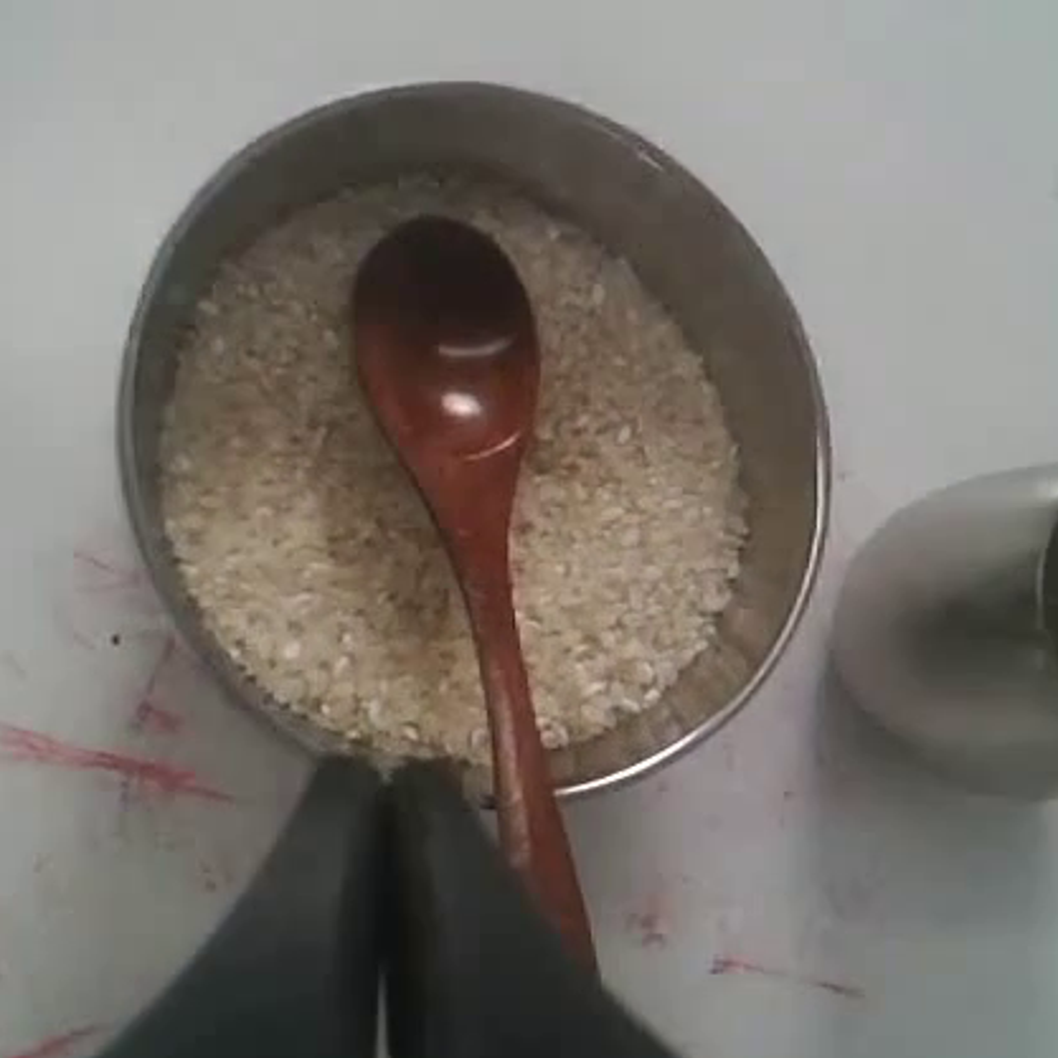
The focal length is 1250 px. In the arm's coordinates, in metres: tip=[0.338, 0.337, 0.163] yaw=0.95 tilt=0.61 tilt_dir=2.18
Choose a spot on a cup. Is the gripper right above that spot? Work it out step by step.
Cup: at (980, 633)
Where the gripper would land: (213, 850)
Offset right in the image ≈ 0.155 m
Offset up in the image ≈ 0.048 m
Image right, in the arm's axes = (cos(yaw), sin(yaw)) = (cos(0.95), sin(0.95)) = (0.582, 0.813)
Image up, in the arm's axes = (-sin(yaw), cos(yaw)) = (-0.813, 0.582)
Move = offset right × image right + offset up × image up = 0.155 × (0.582, 0.813) + 0.048 × (-0.813, 0.582) = (0.051, 0.154) m
Goal = tip + move = (0.338, 0.337) + (0.051, 0.154) = (0.389, 0.491) m
Distance to move = √(0.051² + 0.154²) = 0.162 m
Lined up (within 0.02 m)? 0.162 ≥ 0.02, so no
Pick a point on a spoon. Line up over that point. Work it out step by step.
Spoon: at (463, 432)
Where the gripper would land: (213, 850)
Offset right in the image ≈ 0.036 m
Offset up in the image ≈ 0.076 m
Image right, in the arm's axes = (cos(yaw), sin(yaw)) = (cos(0.95), sin(0.95)) = (0.582, 0.813)
Image up, in the arm's axes = (-sin(yaw), cos(yaw)) = (-0.813, 0.582)
Move = offset right × image right + offset up × image up = 0.036 × (0.582, 0.813) + 0.076 × (-0.813, 0.582) = (-0.041, 0.073) m
Goal = tip + move = (0.338, 0.337) + (-0.041, 0.073) = (0.297, 0.410) m
Distance to move = √((-0.041)² + 0.073²) = 0.084 m
Already lined up (within 0.02 m)? 0.084 ≥ 0.02, so no
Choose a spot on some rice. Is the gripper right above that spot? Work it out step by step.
Rice: at (275, 508)
Where the gripper would land: (213, 850)
Offset right in the image ≈ 0.004 m
Offset up in the image ≈ 0.063 m
Image right, in the arm's axes = (cos(yaw), sin(yaw)) = (cos(0.95), sin(0.95)) = (0.582, 0.813)
Image up, in the arm's axes = (-sin(yaw), cos(yaw)) = (-0.813, 0.582)
Move = offset right × image right + offset up × image up = 0.004 × (0.582, 0.813) + 0.063 × (-0.813, 0.582) = (-0.049, 0.040) m
Goal = tip + move = (0.338, 0.337) + (-0.049, 0.040) = (0.289, 0.377) m
Distance to move = √((-0.049)² + 0.040²) = 0.063 m
Lined up (within 0.02 m)? 0.063 ≥ 0.02, so no
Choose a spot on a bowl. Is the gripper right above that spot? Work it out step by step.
Bowl: at (780, 359)
Where the gripper would land: (213, 850)
Offset right in the image ≈ 0.098 m
Offset up in the image ≈ 0.096 m
Image right, in the arm's axes = (cos(yaw), sin(yaw)) = (cos(0.95), sin(0.95)) = (0.582, 0.813)
Image up, in the arm's axes = (-sin(yaw), cos(yaw)) = (-0.813, 0.582)
Move = offset right × image right + offset up × image up = 0.098 × (0.582, 0.813) + 0.096 × (-0.813, 0.582) = (-0.021, 0.136) m
Goal = tip + move = (0.338, 0.337) + (-0.021, 0.136) = (0.317, 0.473) m
Distance to move = √((-0.021)² + 0.136²) = 0.138 m
Lined up (within 0.02 m)? 0.138 ≥ 0.02, so no
